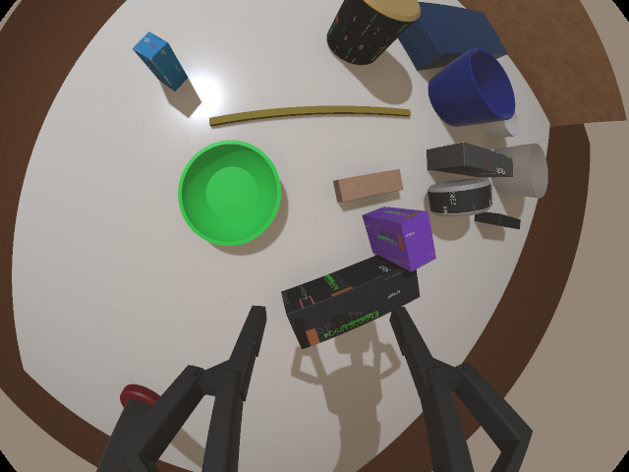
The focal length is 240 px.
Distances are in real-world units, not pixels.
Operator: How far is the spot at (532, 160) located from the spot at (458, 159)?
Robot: 23.3 centimetres
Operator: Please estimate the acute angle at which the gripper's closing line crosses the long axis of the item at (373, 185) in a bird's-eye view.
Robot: 14°
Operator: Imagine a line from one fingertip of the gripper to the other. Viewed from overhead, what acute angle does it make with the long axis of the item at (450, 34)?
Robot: 28°
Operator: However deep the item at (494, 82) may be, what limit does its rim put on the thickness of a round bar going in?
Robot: 9.7 centimetres
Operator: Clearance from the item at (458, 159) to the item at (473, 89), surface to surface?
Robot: 4.0 centimetres
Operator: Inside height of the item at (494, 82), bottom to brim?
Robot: 8.6 centimetres
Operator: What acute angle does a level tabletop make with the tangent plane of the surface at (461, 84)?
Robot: 87°
